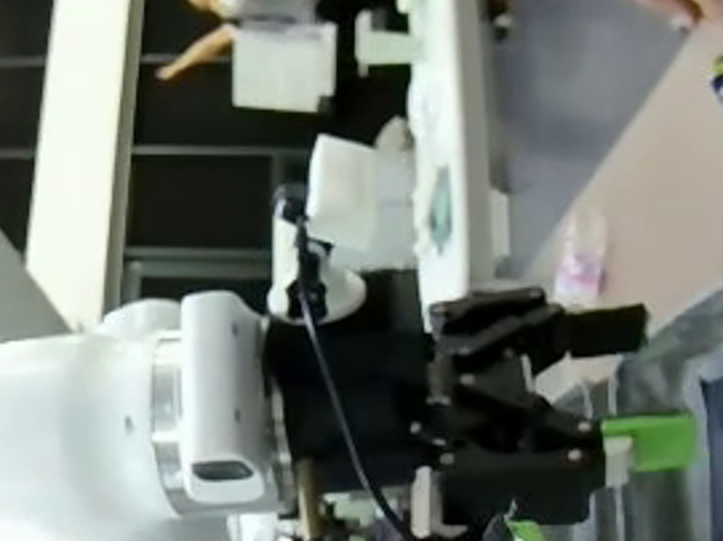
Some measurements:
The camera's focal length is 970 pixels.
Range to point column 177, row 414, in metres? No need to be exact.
approx. 0.38 m
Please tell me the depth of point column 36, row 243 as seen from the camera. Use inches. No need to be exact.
approx. 221 in
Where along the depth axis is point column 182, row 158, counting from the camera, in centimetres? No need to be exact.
approx. 621 cm
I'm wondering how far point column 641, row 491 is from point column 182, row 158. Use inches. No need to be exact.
approx. 221 in
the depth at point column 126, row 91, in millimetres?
approx. 6060 mm
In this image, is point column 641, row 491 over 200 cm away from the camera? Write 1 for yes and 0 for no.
0
